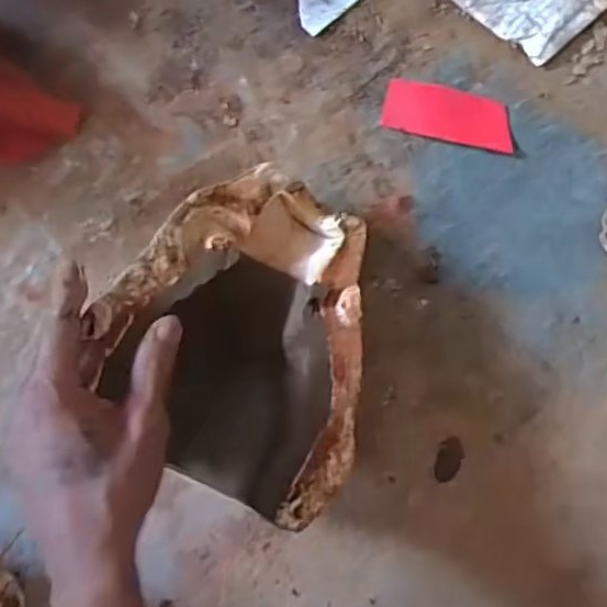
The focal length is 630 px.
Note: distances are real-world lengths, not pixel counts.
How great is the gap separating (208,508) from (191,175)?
0.860ft

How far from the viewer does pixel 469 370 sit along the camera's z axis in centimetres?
50.2

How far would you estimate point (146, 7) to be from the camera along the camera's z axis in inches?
20.22

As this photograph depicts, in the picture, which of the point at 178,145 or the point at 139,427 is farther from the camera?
the point at 178,145

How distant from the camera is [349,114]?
0.516m

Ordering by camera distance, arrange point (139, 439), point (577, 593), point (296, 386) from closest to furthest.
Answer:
point (139, 439), point (296, 386), point (577, 593)

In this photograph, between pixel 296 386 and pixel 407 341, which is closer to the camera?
pixel 296 386

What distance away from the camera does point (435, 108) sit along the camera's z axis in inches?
20.35

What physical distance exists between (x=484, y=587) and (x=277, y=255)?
297 millimetres

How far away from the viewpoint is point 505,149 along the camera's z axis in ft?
1.689

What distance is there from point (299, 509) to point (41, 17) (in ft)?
1.424

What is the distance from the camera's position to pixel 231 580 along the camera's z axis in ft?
1.575

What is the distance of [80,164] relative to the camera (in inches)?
19.79

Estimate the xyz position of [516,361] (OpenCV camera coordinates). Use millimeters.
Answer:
(169, 45, 503)

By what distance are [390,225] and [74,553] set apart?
1.073 ft

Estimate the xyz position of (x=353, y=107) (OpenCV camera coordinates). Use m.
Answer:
(0.042, -0.165, 0.517)

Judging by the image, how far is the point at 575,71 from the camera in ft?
1.717

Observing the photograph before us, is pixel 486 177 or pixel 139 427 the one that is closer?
pixel 139 427

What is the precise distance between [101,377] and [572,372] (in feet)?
1.169

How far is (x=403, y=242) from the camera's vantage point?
51.1cm

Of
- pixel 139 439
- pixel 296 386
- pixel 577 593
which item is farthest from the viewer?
pixel 577 593

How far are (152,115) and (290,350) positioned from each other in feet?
0.759

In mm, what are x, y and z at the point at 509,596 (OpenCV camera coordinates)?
(155, 220, 490)
